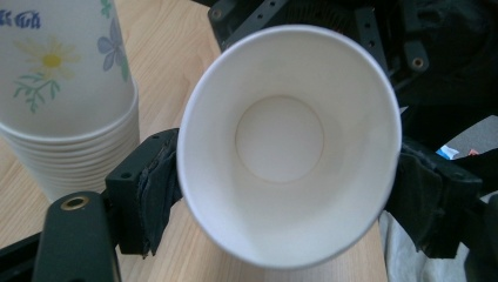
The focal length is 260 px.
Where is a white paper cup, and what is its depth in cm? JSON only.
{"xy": [289, 138], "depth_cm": 12.7}
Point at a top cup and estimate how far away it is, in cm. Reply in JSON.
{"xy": [66, 85], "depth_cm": 11.0}
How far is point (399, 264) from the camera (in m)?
0.257
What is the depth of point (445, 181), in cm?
6.6
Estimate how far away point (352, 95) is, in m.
0.091
